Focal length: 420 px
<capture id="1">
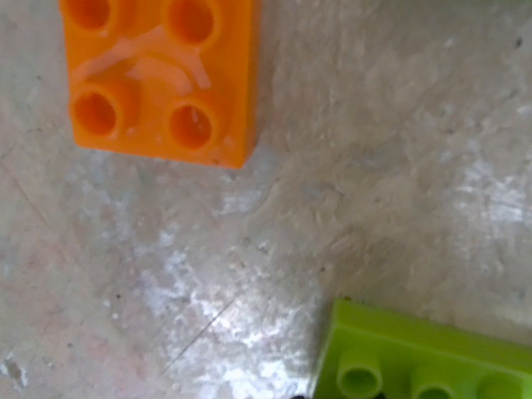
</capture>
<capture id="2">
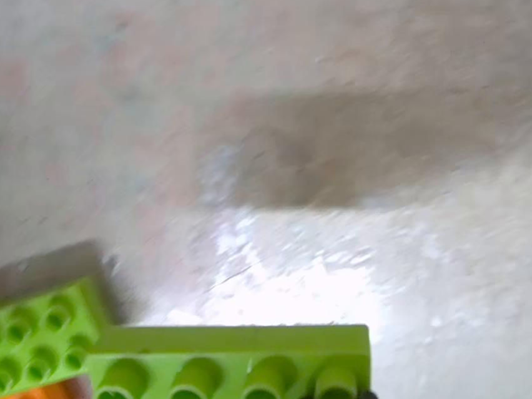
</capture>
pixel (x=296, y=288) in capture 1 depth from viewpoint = 0.099 m.
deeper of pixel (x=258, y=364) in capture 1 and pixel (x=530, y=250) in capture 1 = Pixel (x=258, y=364) in capture 1.
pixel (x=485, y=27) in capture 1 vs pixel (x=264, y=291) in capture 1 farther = Pixel (x=264, y=291) in capture 1.
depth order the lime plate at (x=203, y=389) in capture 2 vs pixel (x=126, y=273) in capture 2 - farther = Pixel (x=126, y=273) in capture 2.
